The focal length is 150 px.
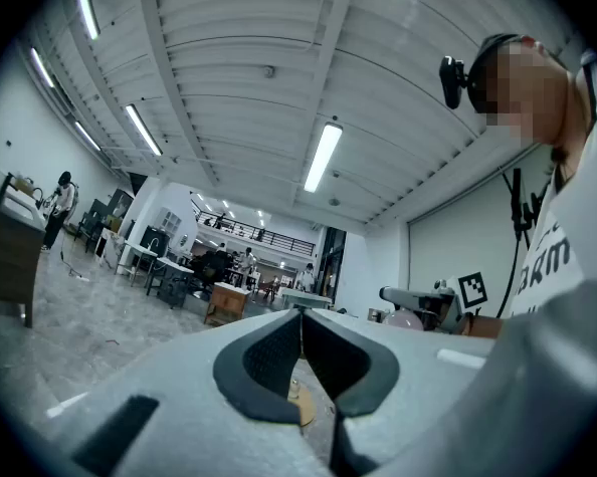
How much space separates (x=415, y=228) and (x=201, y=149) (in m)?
4.095

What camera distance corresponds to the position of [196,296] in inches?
106.39

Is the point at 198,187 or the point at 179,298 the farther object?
the point at 198,187

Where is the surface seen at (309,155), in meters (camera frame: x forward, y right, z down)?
(2.037, 0.152, -1.223)

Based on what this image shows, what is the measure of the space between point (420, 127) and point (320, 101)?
1139mm

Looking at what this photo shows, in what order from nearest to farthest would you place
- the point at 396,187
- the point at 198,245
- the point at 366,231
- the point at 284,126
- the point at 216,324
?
the point at 284,126 < the point at 396,187 < the point at 216,324 < the point at 366,231 < the point at 198,245

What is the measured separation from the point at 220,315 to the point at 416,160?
13.377ft

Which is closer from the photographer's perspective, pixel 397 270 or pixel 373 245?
pixel 397 270

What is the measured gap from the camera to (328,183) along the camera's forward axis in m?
2.509

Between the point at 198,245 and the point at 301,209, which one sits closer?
the point at 301,209

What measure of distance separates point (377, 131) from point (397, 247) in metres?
1.858

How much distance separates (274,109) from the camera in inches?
57.18

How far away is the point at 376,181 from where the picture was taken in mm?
2139

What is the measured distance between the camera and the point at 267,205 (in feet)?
10.825

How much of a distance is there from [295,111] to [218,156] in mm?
1760

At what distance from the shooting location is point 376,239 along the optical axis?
3.038 metres

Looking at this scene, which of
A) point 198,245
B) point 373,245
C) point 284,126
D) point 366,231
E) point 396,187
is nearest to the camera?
point 284,126

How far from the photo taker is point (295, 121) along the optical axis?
5.093ft

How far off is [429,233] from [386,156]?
4.509 feet

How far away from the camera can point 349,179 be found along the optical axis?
2.281 metres

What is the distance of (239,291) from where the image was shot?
250.9 centimetres

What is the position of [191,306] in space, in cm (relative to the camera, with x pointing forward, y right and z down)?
(253.8, -214.0, 138.0)

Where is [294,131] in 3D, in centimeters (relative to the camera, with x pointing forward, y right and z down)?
(169.4, -5.0, -138.3)
